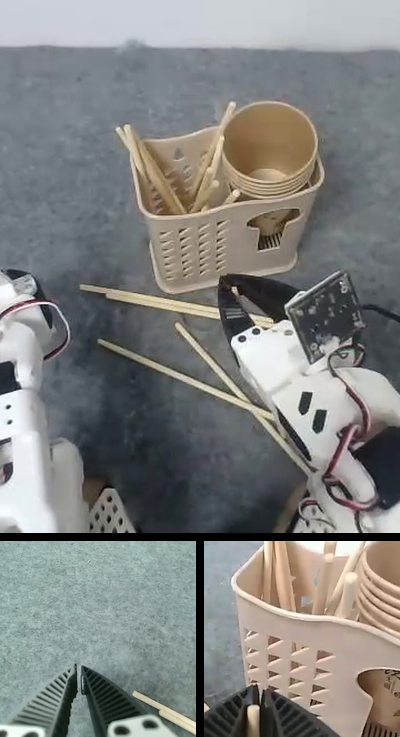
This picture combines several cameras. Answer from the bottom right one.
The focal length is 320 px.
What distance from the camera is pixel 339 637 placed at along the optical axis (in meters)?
0.19

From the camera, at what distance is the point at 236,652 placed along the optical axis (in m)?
0.35

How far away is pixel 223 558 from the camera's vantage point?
1.558ft

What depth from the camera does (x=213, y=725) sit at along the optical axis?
98mm

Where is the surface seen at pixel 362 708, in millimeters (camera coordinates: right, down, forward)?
(42, 49, 233)

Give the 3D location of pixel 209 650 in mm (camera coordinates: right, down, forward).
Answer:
(-102, 12, 345)

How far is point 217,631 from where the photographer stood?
0.37m

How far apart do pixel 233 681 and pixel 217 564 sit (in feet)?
0.71

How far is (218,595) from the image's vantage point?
41.3cm

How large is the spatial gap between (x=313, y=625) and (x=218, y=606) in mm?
234

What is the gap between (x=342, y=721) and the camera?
0.824 feet

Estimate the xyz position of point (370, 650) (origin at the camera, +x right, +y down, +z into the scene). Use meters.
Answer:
(0.040, 0.007, 0.191)

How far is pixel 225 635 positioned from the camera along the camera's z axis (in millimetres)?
363

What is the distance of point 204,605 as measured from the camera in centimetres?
39.6
